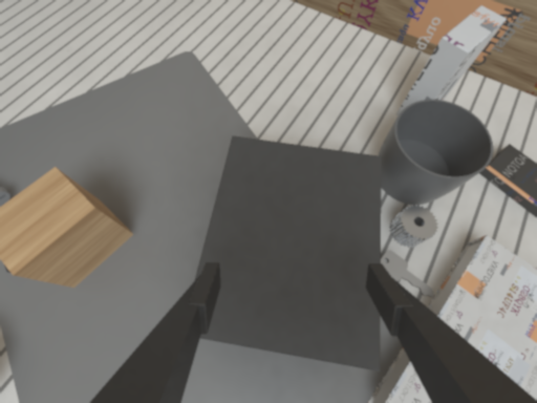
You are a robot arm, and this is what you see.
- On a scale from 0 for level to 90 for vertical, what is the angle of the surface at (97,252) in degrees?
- 90°
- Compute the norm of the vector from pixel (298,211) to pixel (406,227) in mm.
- 83 mm
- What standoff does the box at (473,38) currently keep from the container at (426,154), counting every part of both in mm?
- 17 mm
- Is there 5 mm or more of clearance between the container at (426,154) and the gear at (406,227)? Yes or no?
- yes
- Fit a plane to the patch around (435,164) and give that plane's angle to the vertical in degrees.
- 90°
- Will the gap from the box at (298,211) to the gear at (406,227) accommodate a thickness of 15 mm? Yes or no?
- yes
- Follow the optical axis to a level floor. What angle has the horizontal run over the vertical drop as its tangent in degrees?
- 24°
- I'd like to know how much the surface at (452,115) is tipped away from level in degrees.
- 89°
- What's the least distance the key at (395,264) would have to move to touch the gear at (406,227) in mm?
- 9 mm
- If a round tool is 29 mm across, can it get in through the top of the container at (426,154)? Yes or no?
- yes
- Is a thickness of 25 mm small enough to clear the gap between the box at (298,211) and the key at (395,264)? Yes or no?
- no
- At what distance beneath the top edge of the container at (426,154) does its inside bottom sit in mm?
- 44 mm
